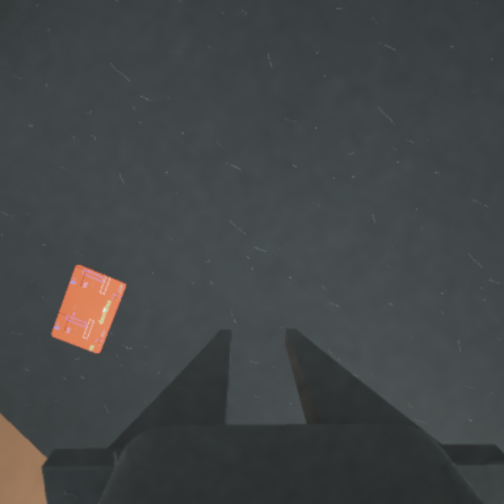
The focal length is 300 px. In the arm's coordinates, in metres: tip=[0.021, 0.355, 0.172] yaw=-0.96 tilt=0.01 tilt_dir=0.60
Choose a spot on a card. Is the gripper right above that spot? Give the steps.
Card: pixel (88, 309)
Going straight down, the gripper lands at: (249, 268)
Gap right in the picture ≈ -0.170 m
Gap up in the picture ≈ -0.044 m
Picture right, in the arm's axes = (cos(yaw), sin(yaw)) = (cos(-0.96), sin(-0.96)) = (0.574, -0.819)
Picture up, in the arm's axes = (-sin(yaw), cos(yaw)) = (0.819, 0.574)
Move = gap right * picture right + gap up * picture up = -0.170 * (0.574, -0.819) + (-0.044) * (0.819, 0.574) = (-0.134, 0.114) m
New position = tip + move = (0.021, 0.355) + (-0.134, 0.114) = (-0.113, 0.469) m
Length of the move = sqrt((-0.134)^2 + 0.114^2) = 0.176 m
Lined up (within 0.02 m)? 0.176 >= 0.02, so no
